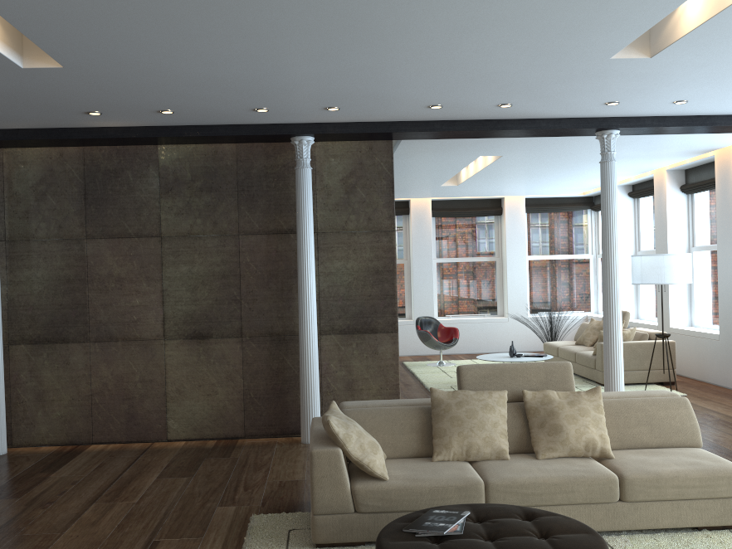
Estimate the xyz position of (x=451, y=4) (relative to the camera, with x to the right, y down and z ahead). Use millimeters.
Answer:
(450, -1432, 3922)

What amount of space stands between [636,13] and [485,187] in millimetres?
8245

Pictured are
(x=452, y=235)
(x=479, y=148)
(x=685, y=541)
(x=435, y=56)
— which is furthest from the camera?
(x=452, y=235)

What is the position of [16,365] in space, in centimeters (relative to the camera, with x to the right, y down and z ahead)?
(-338, 88, 705)

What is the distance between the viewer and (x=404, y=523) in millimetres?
3589

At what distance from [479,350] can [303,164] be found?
8149 millimetres

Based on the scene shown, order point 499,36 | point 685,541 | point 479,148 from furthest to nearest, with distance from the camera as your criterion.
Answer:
point 479,148 > point 499,36 > point 685,541

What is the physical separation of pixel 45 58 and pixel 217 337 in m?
3.19

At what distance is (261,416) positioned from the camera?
283 inches

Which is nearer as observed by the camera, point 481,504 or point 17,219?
point 481,504

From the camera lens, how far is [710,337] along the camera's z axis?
9.81 metres

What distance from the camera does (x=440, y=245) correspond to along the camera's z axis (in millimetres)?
14524

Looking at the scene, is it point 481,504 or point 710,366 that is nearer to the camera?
point 481,504

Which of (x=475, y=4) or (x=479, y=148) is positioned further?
(x=479, y=148)

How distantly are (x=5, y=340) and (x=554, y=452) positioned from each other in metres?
5.29

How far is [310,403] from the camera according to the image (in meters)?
6.92

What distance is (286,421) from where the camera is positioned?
721 cm

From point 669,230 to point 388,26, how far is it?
8.05 meters

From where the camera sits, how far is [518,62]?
5.06 metres

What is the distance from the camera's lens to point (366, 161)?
23.8ft

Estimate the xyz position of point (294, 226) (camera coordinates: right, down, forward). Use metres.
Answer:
(-0.71, -0.47, 7.22)

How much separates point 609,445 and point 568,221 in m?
10.6

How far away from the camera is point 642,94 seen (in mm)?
6126
